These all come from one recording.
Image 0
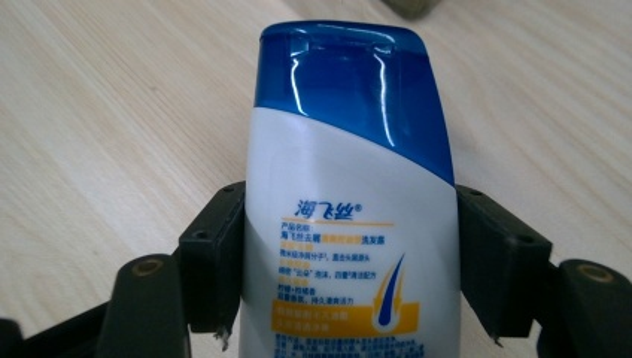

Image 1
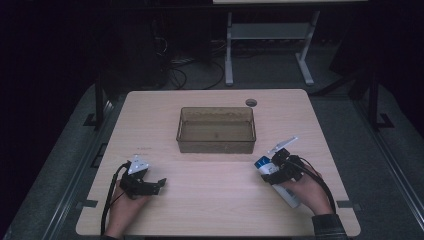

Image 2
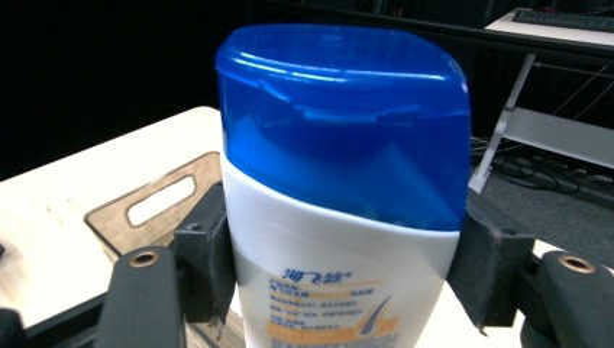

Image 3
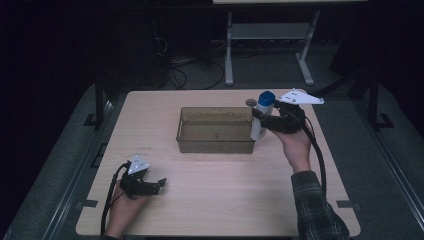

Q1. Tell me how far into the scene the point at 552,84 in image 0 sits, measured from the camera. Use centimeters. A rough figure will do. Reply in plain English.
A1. About 15 cm.

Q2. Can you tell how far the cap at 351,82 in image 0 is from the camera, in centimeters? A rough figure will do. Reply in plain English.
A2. That's 8 cm.

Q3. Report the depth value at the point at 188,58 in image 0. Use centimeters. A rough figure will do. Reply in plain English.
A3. Approximately 15 cm.

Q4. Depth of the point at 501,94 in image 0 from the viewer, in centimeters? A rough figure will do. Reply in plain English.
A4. Roughly 15 cm from the viewpoint.

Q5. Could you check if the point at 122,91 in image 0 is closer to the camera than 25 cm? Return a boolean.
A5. true

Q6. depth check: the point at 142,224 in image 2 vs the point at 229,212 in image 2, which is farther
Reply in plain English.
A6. The point at 142,224 in image 2 is deeper.

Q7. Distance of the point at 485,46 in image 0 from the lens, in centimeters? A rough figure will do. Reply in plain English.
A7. 15 cm, roughly.

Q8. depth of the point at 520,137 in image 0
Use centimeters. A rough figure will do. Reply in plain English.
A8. It's 14 cm away.

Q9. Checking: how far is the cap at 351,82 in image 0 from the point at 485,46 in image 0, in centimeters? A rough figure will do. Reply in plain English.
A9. My estimate is 11 cm.

